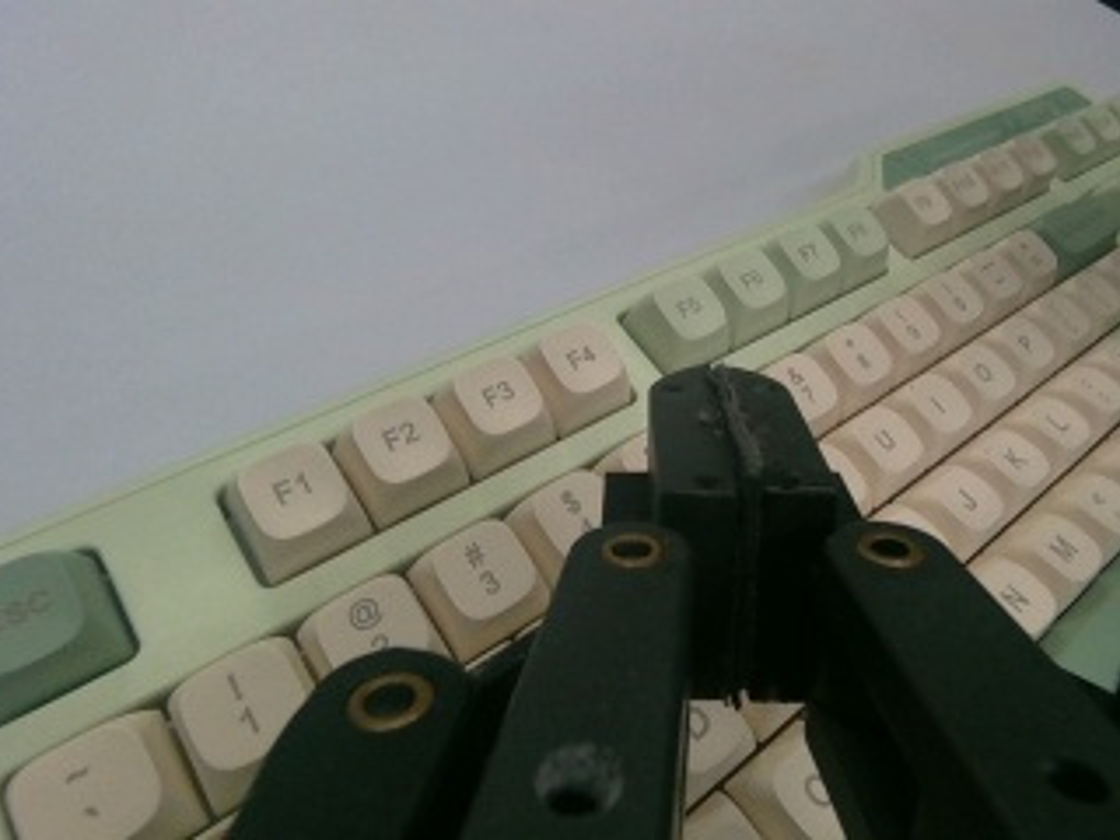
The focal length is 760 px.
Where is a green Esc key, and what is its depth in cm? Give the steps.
Position in the image: (33, 624)
Endpoints: (1, 567), (63, 692)
Span in pixels = sqrt((63 - 1)^2 + (692 - 567)^2) = 140 px
Real span: about 1.9 cm
Distance = focal length * real span / span in pixels = 760 * 1.9 / 140 = 10.3 cm
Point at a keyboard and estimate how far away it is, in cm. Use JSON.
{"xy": [1062, 351], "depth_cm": 19.1}
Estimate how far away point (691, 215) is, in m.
0.245
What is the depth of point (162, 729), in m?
0.100
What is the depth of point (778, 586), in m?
0.079
